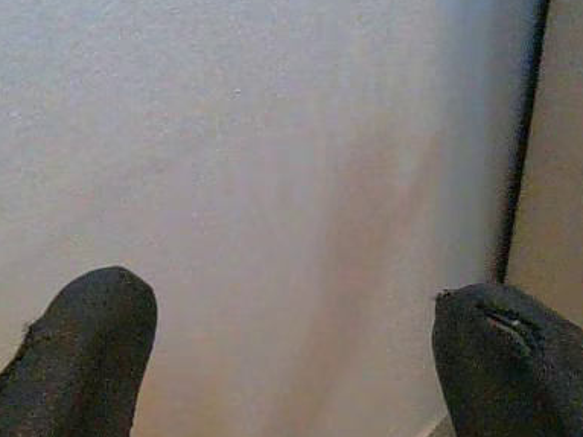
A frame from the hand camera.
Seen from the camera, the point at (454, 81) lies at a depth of 49cm.
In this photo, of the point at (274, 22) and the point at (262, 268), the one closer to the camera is the point at (274, 22).
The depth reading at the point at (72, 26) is 25cm.
